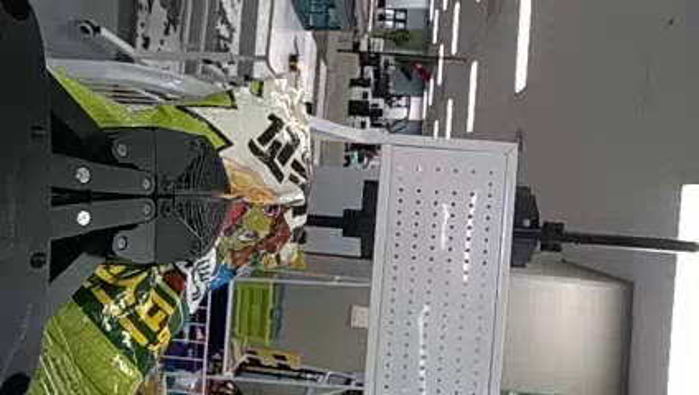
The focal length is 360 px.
range to point <282, 338> (meters) = 2.20
point <508, 234> depth value (meters) = 0.51
point <574, 71> observed depth (meters) = 2.79
distance camera to point <355, 367> (meters) = 2.14
point <576, 349> distance from lens (meters) = 2.00
point <378, 246> depth from viewpoint (meters) = 0.52
